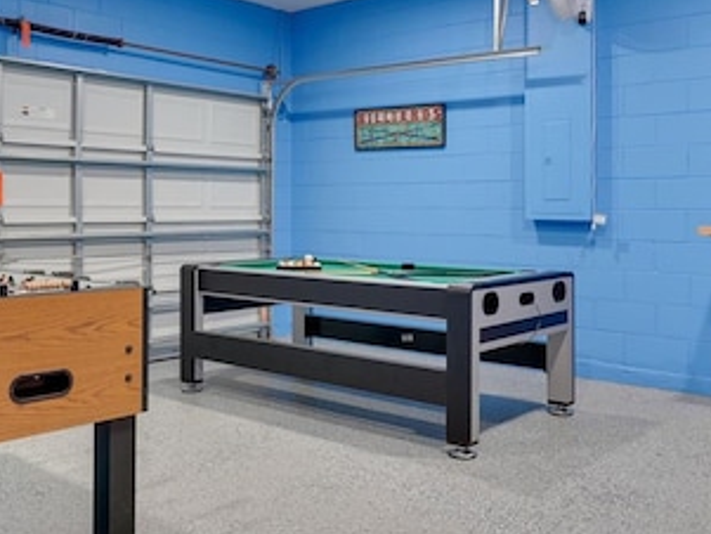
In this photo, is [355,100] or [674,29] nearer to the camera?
[674,29]

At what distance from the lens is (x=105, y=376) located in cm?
229

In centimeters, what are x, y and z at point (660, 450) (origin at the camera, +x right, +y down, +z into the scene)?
(138, 83, 380)

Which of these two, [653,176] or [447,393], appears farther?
[653,176]

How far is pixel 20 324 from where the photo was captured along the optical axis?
2.08m

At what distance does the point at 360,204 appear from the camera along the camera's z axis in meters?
6.56

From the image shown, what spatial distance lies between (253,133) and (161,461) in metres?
3.79

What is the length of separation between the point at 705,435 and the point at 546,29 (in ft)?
9.14

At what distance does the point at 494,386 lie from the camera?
5.07m

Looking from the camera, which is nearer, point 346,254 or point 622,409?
point 622,409

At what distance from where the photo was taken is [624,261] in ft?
17.2

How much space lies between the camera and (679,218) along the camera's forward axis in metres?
5.04

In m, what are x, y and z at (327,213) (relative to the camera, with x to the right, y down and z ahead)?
(-0.26, -0.46, 6.79)

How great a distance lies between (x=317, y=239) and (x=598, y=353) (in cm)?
256

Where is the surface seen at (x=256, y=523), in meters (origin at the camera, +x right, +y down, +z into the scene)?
(-0.36, 0.90, 2.81)

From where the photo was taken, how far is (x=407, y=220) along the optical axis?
6.30 m

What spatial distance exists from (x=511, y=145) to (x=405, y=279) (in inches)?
87.2

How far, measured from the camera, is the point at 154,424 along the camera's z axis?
159 inches

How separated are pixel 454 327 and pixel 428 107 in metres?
2.94

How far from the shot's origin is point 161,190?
19.3 ft

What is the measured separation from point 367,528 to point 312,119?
4632 millimetres

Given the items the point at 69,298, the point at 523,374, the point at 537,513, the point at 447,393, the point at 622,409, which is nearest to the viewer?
the point at 69,298

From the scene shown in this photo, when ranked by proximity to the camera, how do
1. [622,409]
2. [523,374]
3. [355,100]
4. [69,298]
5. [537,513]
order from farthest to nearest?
[355,100] → [523,374] → [622,409] → [537,513] → [69,298]
